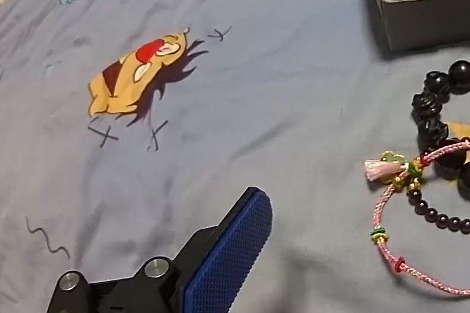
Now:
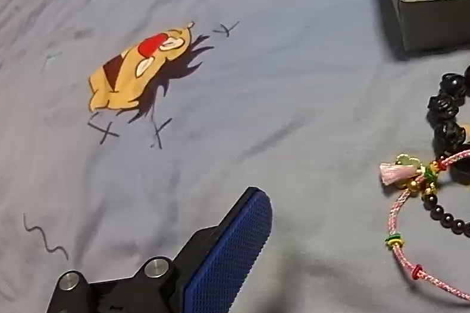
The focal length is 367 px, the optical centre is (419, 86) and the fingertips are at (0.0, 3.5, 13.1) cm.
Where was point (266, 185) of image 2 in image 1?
[264, 185]
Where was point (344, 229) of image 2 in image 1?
[330, 226]
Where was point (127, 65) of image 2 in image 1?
[125, 71]
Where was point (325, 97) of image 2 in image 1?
[313, 98]
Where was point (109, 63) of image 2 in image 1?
[108, 69]
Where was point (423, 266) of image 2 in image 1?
[406, 260]
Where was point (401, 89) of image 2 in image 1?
[386, 88]
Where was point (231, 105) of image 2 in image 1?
[224, 107]
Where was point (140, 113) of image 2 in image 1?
[137, 117]
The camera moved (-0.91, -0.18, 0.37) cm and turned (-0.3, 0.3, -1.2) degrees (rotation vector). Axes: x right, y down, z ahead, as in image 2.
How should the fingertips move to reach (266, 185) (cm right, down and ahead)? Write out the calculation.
Same point in image 1: (264, 185)
Lens distortion: too large to triangulate
Depth ~ 15.7 cm
Right of the camera ~ -7.2 cm
Down from the camera ~ 4.6 cm
Offset = (right, down, depth) - fingertips = (-7.2, 4.6, 15.7) - (0.0, 3.5, 13.1) = (-7.2, 1.1, 2.6) cm
Would closing now pinch that exact spot? no
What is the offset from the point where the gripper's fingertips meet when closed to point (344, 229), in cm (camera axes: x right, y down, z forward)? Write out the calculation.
Same point in image 1: (330, 226)
Lens distortion: large, but it mostly cancels out here
With the camera's turn undone = (330, 226) rotated by (0.3, -0.3, 1.2) degrees = (325, 222)
Disparity in x = 325 - 344 = -19 px
Pixels from centre = 325 - 419 = -94 px
Depth = (focal length * move right - pixels from centre * move ahead) / disparity = (367 * (-0.91) - (-94) * 0.37) / (-19) = (-333.97 - (-34.78)) / (-19) = -299.19 / (-19) = 15.7 cm
Right of the camera ~ -3.4 cm
Down from the camera ~ 6.6 cm
Offset = (right, down, depth) - fingertips = (-3.4, 6.6, 15.7) - (0.0, 3.5, 13.1) = (-3.4, 3.1, 2.6) cm
Would closing now pinch that exact spot? no
